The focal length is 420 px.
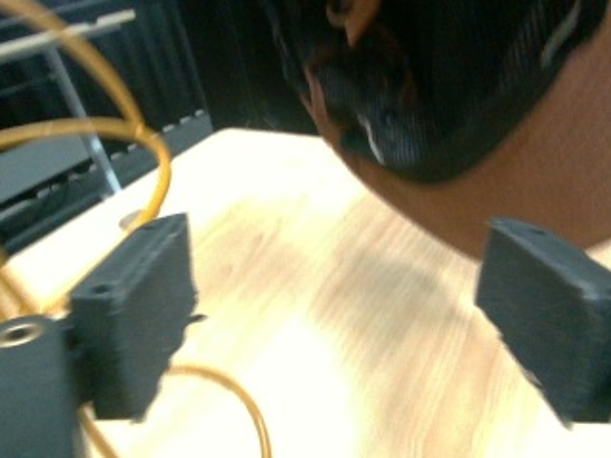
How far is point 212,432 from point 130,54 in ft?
8.096

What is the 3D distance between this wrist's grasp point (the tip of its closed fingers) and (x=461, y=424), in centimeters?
17.8

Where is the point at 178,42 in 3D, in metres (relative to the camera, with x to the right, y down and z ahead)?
(-0.775, -1.136, 2.504)

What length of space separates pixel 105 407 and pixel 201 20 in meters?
1.556

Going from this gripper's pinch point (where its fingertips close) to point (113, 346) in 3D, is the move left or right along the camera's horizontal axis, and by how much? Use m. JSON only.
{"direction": "left", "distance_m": 0.039}

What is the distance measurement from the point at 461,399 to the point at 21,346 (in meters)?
0.245

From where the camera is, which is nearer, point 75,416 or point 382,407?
point 75,416

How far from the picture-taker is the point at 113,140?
2.254m

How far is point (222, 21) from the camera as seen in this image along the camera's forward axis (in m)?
1.368

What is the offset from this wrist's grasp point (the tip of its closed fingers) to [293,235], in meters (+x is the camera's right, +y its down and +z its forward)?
(-0.020, -0.001, 0.296)

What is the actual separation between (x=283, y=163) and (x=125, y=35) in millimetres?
2157

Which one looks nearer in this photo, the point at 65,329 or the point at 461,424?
the point at 65,329

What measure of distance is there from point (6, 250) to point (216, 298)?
172.1cm

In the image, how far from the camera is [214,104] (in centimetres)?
161.0

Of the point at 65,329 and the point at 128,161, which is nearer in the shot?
the point at 65,329

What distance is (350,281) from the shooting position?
345 mm

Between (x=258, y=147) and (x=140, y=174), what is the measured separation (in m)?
1.627

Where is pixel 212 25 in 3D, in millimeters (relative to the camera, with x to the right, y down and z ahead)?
(-314, -690, 1394)

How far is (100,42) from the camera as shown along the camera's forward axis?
2.115 metres

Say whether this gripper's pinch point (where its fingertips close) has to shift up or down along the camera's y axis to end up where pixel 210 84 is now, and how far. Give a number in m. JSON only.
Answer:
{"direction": "up", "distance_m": 0.555}

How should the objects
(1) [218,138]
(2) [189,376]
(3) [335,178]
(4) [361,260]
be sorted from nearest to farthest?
1. (2) [189,376]
2. (4) [361,260]
3. (3) [335,178]
4. (1) [218,138]

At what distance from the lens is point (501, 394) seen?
24.5 centimetres

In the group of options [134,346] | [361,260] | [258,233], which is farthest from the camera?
[258,233]

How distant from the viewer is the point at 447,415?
24.0cm

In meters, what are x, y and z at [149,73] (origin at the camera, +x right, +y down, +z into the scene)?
(-0.904, -0.904, 2.381)

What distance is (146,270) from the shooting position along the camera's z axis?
2.98 inches

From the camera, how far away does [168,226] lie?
94 mm
